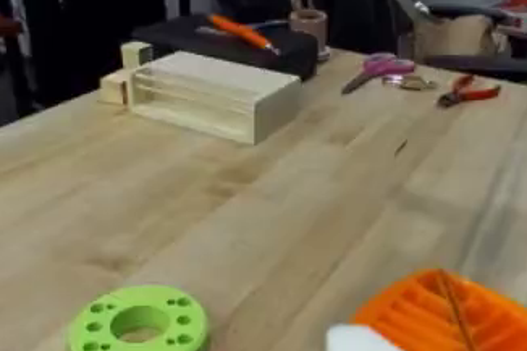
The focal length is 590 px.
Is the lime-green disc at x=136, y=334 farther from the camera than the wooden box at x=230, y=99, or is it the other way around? wooden box
